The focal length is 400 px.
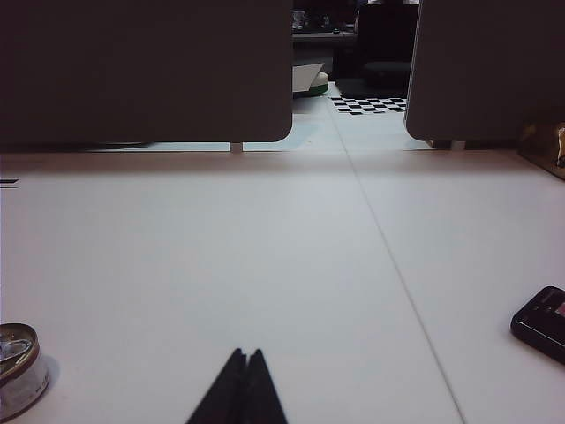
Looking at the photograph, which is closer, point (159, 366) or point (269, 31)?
point (159, 366)

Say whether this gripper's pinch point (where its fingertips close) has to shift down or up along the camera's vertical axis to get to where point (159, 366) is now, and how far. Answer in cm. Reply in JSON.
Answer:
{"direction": "down", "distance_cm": 7.8}

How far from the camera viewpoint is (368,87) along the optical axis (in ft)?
3.946

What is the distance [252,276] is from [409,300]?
14.9 cm

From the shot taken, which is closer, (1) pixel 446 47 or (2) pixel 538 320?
(2) pixel 538 320

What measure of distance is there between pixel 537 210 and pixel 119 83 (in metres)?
0.644

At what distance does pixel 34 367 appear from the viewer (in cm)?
26.9

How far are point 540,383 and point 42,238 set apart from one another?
50.3 cm

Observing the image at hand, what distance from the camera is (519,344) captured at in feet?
1.040

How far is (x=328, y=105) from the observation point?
105.8 cm

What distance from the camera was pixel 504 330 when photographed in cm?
33.1

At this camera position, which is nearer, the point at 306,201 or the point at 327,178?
the point at 306,201

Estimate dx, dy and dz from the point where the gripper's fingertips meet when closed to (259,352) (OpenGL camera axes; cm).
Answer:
(-1.2, -7.1, -21.1)

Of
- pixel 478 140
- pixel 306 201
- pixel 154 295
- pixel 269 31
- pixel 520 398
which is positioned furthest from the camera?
pixel 478 140

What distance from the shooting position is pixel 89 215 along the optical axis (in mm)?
514

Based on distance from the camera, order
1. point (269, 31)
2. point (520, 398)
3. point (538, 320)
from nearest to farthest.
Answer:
point (520, 398)
point (538, 320)
point (269, 31)

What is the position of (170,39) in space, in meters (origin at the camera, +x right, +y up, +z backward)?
(-0.180, 0.264, -0.621)

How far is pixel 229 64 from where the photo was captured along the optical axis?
641mm

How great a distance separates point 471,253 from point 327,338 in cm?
20.6

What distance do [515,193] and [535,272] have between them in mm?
204

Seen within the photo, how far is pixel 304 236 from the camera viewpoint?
46.4cm

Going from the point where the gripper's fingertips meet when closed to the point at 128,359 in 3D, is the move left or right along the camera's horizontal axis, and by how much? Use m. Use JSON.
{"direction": "left", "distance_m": 0.111}

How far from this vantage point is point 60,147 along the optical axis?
753mm

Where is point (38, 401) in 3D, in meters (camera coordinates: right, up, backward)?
(-0.170, -0.130, -0.273)

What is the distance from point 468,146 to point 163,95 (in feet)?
1.789

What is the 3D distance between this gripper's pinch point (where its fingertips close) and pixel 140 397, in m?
0.222

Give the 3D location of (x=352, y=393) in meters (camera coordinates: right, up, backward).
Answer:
(0.045, -0.126, -0.279)
